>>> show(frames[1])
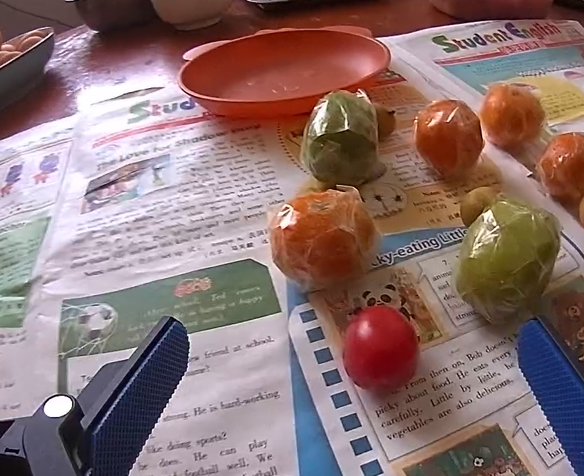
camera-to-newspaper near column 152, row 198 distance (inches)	8.7
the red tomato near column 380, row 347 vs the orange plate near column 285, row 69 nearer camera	red tomato
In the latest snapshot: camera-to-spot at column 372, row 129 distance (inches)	7.5
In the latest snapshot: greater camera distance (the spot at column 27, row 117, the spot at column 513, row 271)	spot at column 27, row 117
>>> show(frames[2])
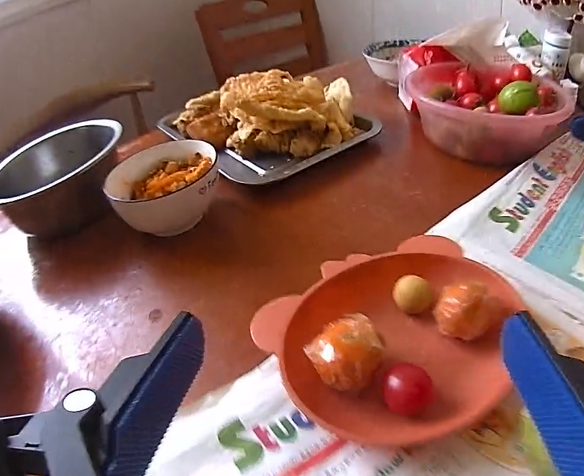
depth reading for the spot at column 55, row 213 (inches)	14.6
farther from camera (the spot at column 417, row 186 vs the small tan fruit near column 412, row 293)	spot at column 417, row 186
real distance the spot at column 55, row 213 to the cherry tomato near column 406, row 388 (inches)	14.3
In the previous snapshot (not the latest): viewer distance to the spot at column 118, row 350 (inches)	6.2
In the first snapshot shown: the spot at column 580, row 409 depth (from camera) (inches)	2.6
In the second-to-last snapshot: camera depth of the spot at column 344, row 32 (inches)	12.3
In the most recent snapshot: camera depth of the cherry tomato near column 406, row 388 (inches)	7.9
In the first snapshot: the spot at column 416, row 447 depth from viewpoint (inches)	4.7
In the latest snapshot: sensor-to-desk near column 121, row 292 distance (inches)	12.9
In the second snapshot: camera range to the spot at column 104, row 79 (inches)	41.1
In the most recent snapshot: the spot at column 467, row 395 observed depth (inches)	8.2
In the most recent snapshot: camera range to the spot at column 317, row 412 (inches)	7.8
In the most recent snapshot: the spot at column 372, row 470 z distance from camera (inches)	7.4
